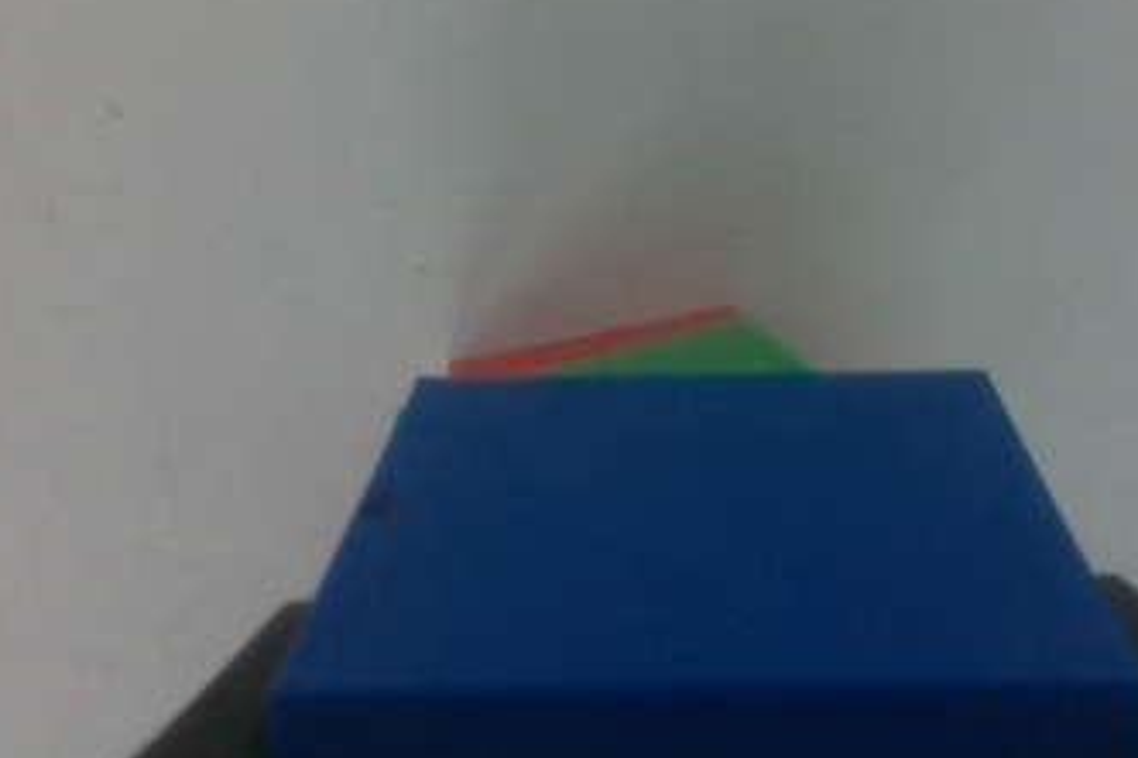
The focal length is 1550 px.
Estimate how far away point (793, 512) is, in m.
0.150
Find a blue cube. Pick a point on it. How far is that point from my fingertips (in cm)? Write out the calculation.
Where the fingertips would meet: at (737, 700), depth: about 11.9 cm
Blue cube: at (714, 684), depth: about 11.0 cm
Ahead = object depth - fingertip depth = 11.0 - 11.9 = -0.9 cm
Right of the fingertips: about -0.2 cm
Down from the fingertips: about -0.3 cm
Total distance = sqrt(ahead^2 + right^2 + down^2) = sqrt((-0.9)^2 + (-0.2)^2 + (-0.3)^2) = 1.0 cm
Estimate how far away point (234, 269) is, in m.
0.243
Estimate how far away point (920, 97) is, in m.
0.255
